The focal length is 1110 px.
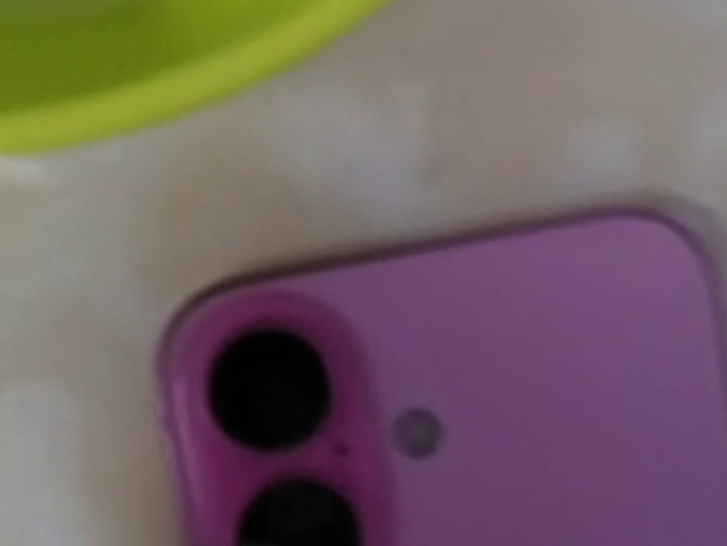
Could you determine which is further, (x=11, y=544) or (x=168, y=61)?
(x=11, y=544)

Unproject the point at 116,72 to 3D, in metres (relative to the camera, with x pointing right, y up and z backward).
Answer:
(-0.021, 0.017, -0.093)

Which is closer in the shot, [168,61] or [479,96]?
[168,61]

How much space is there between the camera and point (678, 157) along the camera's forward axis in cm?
14.3

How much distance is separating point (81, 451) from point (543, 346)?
5.8cm

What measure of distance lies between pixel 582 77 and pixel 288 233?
0.141ft

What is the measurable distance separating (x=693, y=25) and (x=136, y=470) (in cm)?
9.3

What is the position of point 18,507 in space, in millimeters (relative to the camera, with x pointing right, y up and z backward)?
(-43, -29, -132)

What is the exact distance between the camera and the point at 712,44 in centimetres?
14.4

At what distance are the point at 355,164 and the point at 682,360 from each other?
0.05 metres

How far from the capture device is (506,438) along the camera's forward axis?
133 millimetres

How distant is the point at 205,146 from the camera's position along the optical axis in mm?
136

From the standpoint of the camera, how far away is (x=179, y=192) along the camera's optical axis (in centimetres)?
13.5

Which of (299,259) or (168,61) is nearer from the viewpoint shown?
(168,61)

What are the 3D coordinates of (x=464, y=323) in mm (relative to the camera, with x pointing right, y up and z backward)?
(12, -6, -133)

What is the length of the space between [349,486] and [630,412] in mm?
36

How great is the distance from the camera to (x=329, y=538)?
128mm

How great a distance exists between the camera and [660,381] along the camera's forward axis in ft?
0.45

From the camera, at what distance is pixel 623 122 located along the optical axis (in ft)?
0.47

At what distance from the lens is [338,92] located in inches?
5.42

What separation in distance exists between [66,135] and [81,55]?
0.108ft
